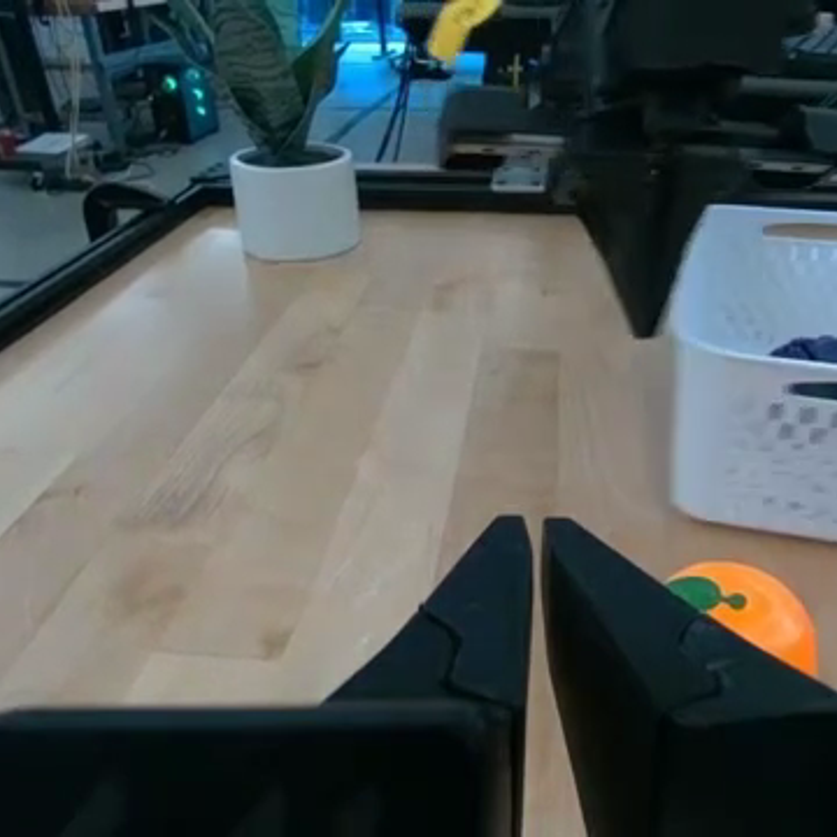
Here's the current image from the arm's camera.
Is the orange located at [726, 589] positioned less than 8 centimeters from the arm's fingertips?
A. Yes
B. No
B

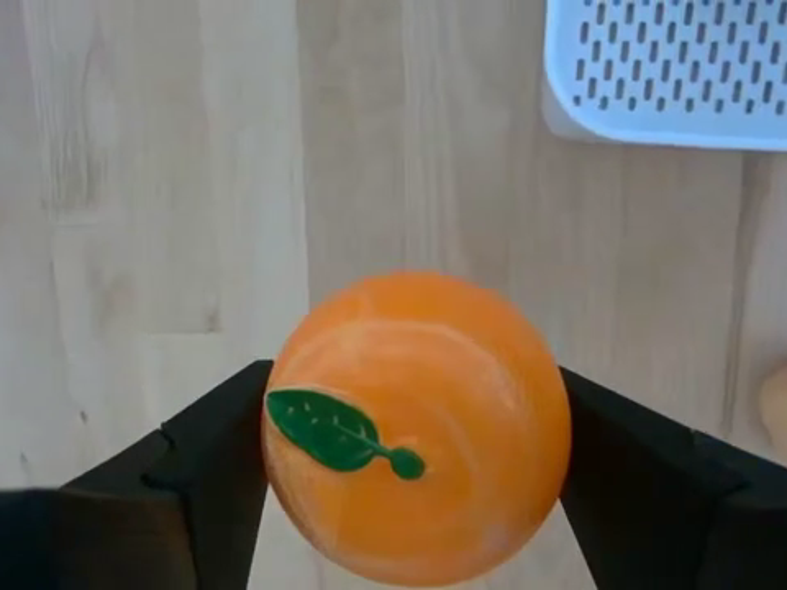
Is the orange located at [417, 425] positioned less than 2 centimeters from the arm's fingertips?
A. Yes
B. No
B

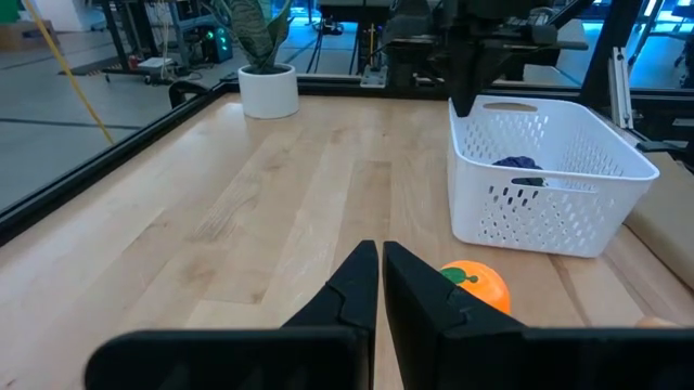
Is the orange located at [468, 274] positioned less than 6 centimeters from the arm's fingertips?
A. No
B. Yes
A

